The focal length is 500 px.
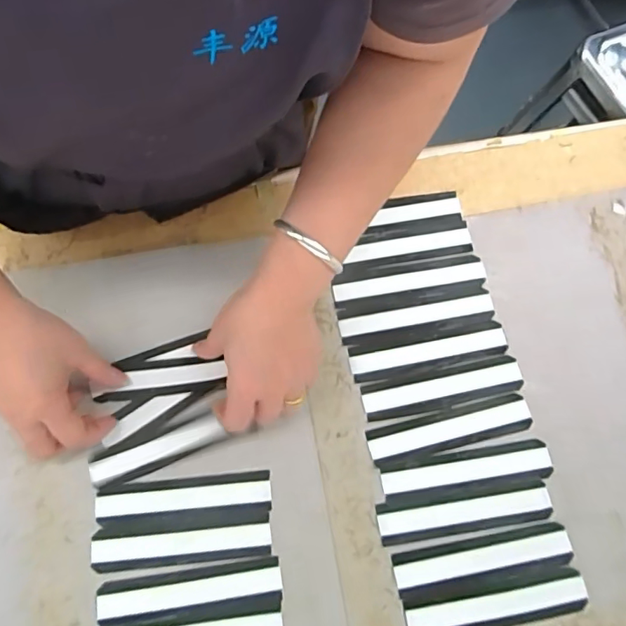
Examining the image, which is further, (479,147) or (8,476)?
(479,147)

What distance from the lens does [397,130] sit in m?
0.313

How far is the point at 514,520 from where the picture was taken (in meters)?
0.433

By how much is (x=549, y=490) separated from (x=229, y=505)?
10.24 inches

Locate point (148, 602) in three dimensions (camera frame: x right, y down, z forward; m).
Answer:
(-0.128, 0.222, 0.388)

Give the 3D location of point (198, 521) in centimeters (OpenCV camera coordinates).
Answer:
(-9.5, 16.9, 40.9)

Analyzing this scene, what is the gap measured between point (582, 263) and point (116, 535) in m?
0.473

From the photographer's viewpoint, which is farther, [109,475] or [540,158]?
[540,158]

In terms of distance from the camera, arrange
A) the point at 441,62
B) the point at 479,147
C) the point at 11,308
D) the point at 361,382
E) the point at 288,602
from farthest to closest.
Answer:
the point at 479,147
the point at 361,382
the point at 288,602
the point at 11,308
the point at 441,62

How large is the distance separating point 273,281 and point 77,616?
293 mm

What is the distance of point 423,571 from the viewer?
0.413m

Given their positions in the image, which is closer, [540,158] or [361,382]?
[361,382]

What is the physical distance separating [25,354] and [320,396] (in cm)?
23.6

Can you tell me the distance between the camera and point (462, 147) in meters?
0.514

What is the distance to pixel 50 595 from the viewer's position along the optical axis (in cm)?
37.6

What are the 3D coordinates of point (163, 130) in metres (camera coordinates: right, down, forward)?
(-0.084, -0.103, 0.268)

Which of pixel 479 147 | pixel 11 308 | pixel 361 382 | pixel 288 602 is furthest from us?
pixel 479 147

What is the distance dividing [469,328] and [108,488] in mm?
339

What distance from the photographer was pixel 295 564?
1.313ft

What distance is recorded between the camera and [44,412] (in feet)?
1.129

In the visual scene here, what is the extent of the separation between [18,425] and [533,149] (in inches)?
20.80

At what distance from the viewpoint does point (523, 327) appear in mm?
466

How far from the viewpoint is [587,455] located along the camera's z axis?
443 mm
